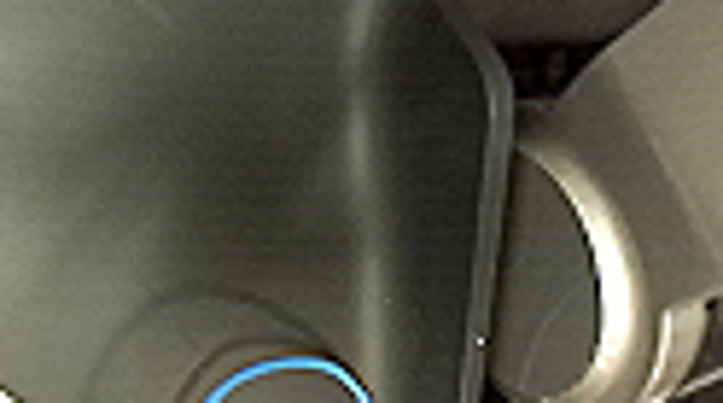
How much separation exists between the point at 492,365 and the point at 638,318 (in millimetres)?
74

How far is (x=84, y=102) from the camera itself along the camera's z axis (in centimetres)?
16.2

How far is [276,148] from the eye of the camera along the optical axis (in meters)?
0.191

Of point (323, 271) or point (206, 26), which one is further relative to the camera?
point (323, 271)

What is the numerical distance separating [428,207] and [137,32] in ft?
0.381

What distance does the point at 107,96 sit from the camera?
0.540 feet

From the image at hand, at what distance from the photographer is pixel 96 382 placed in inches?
7.06

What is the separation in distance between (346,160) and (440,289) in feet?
0.204

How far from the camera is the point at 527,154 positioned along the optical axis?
0.605 feet

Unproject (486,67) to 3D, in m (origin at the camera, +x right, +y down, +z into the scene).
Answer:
(0.041, -0.044, 0.177)

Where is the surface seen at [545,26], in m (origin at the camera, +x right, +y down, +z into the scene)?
(0.091, -0.087, 0.272)

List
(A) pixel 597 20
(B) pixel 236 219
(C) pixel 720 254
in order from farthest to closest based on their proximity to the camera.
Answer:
(A) pixel 597 20, (B) pixel 236 219, (C) pixel 720 254

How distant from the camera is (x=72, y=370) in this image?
0.175m

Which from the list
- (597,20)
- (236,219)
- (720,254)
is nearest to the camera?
(720,254)

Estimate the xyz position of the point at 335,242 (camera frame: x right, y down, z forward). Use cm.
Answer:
(-1.1, 1.6, 20.8)

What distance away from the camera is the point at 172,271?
0.606ft

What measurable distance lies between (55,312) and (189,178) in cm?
6.4

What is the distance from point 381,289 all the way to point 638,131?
0.108 m

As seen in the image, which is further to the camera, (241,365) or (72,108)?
(241,365)

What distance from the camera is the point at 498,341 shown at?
0.215 metres

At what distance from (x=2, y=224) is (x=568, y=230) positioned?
0.181m

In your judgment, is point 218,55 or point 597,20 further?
point 597,20

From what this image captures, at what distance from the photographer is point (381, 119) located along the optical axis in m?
0.199
